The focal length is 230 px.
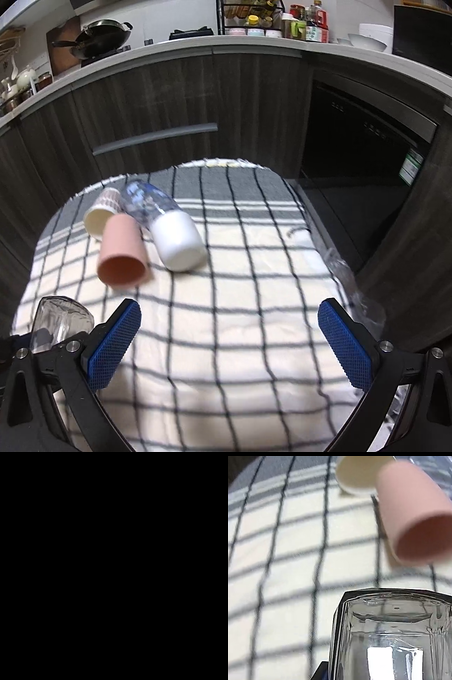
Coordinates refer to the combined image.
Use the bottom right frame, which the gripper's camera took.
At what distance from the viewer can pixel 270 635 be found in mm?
203

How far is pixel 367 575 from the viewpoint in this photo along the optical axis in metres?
0.22

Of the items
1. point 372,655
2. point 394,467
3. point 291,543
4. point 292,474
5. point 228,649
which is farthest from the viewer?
point 292,474

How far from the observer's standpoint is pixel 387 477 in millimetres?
222

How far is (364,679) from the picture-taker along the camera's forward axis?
0.283ft

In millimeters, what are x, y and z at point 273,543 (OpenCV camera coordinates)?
(-79, -30, 259)

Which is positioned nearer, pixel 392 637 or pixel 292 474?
pixel 392 637

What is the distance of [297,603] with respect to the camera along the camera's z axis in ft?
0.71

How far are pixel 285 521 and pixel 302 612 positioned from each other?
12.4cm

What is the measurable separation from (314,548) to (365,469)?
0.369ft

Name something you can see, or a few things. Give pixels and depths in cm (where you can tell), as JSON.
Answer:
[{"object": "clear blue-printed bottle", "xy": [434, 456]}, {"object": "patterned paper cup", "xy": [361, 465], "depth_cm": 25.1}, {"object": "pink cup", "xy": [419, 519], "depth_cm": 16.8}]

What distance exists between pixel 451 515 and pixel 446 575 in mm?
69

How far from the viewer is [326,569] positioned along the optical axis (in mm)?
232

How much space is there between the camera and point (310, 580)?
0.23 m

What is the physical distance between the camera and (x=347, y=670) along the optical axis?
0.09 m

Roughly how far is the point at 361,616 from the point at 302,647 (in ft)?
0.37

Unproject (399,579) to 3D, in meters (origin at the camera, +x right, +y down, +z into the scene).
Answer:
(0.058, 0.011, 0.217)

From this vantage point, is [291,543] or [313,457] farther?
[313,457]
